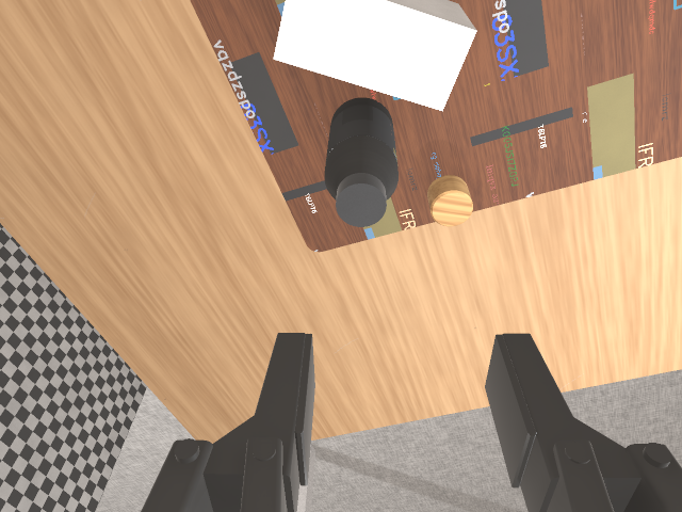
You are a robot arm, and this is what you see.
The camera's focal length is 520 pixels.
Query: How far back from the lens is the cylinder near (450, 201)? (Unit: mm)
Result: 401 millimeters.
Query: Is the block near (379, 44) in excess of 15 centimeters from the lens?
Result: Yes.
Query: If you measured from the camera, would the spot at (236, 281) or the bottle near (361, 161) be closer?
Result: The bottle near (361, 161).
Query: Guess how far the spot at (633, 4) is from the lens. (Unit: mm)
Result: 340 millimeters.
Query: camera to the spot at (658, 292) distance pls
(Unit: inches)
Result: 19.1 inches.
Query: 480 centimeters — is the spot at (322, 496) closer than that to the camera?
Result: Yes.
